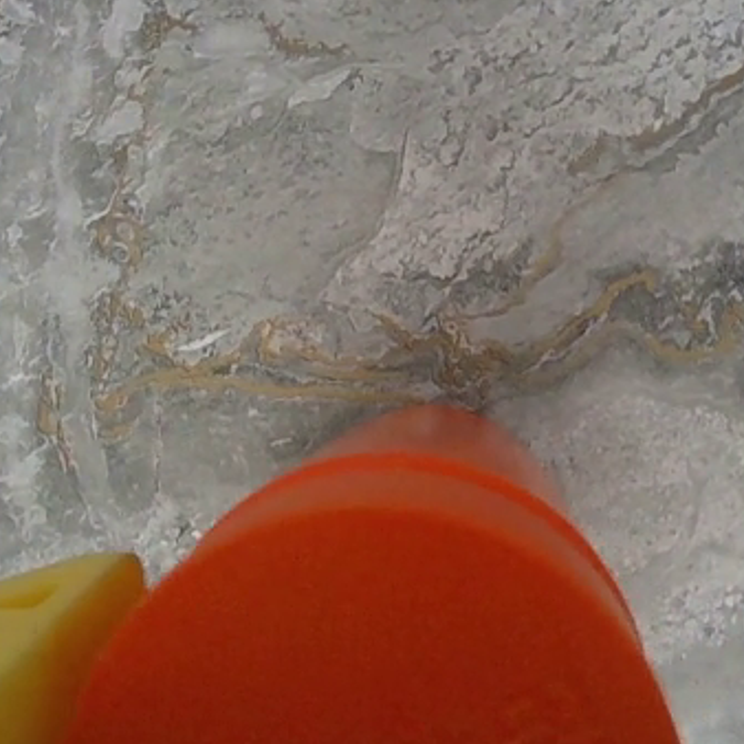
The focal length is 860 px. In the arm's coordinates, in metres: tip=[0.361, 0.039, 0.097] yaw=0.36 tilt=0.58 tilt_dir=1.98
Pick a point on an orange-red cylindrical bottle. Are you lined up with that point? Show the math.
Orange-red cylindrical bottle: at (377, 639)
Going straight down, the gripper lands at: (455, 590)
Error right in the picture ≈ -0.006 m
Error up in the picture ≈ 0.002 m
Picture right, in the arm's axes = (cos(yaw), sin(yaw)) = (cos(0.36), sin(0.36)) = (0.936, 0.352)
Picture up, in the arm's axes = (-sin(yaw), cos(yaw)) = (-0.352, 0.936)
Move = error right * picture right + error up * picture up = -0.006 * (0.936, 0.352) + 0.002 * (-0.352, 0.936) = (-0.006, 0.000) m
Target = tip + move = (0.361, 0.039) + (-0.006, 0.000) = (0.355, 0.039) m
Length of the move = sqrt((-0.006)^2 + 0.000^2) = 0.006 m
Lined up (within 0.02 m)? 0.006 < 0.02, so yes
